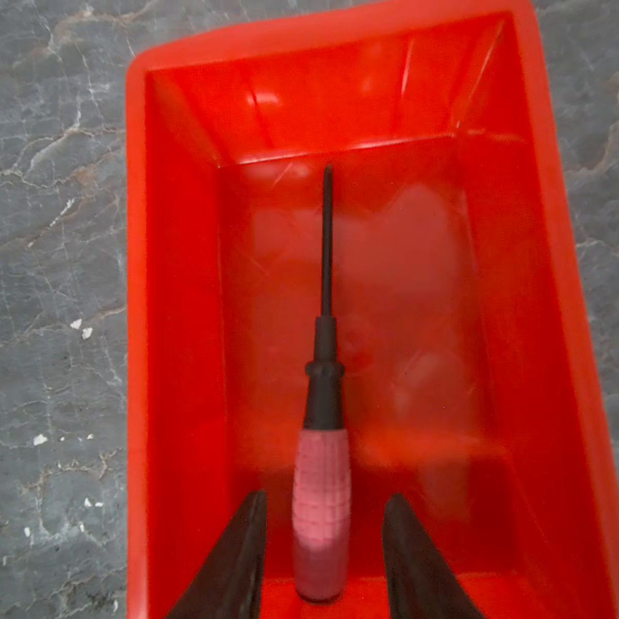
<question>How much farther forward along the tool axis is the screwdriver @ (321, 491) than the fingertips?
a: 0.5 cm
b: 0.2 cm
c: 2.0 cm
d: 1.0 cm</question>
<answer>c</answer>
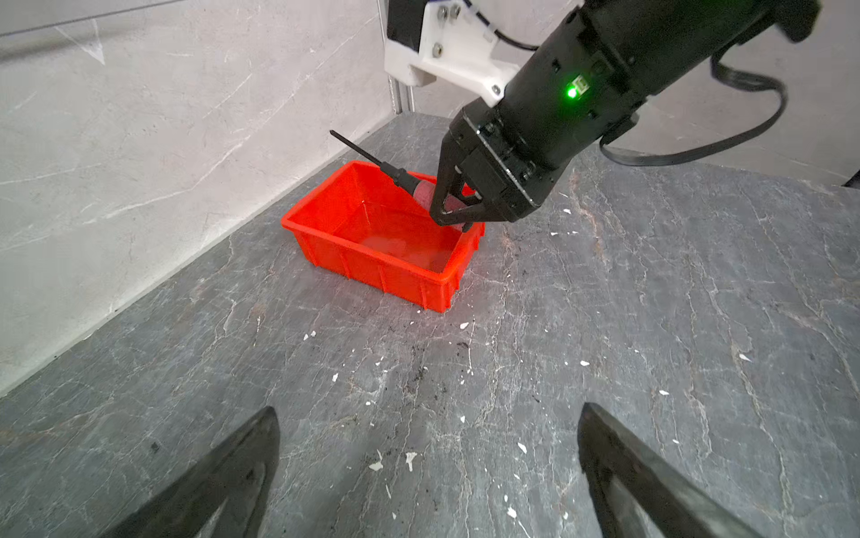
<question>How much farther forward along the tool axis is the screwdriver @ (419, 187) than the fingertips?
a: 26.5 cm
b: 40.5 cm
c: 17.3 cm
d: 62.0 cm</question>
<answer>c</answer>
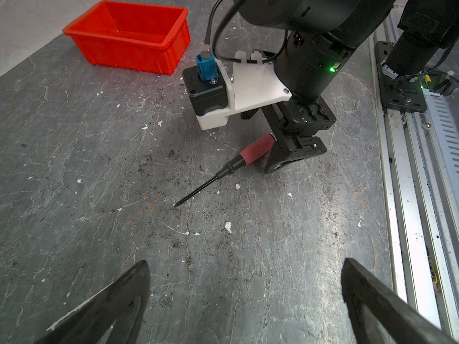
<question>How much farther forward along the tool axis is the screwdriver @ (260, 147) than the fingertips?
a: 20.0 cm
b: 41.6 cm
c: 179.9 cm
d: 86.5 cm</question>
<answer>a</answer>
